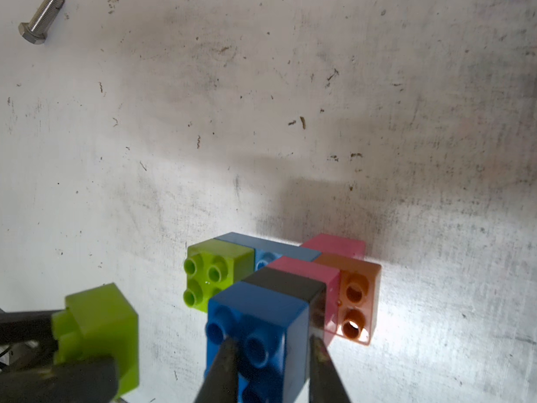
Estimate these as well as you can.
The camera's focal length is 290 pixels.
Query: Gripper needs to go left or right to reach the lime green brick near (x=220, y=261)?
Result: Left.
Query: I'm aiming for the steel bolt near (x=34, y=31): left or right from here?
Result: Left.
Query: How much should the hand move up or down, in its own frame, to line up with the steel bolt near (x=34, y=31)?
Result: 9.2 cm up.
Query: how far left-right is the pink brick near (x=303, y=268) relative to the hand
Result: 1.3 cm right.
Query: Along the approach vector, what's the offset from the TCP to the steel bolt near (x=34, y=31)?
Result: 31.8 cm.
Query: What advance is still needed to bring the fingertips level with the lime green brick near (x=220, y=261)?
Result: 6.7 cm.
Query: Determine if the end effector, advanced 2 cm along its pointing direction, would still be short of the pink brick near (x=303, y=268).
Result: Yes.
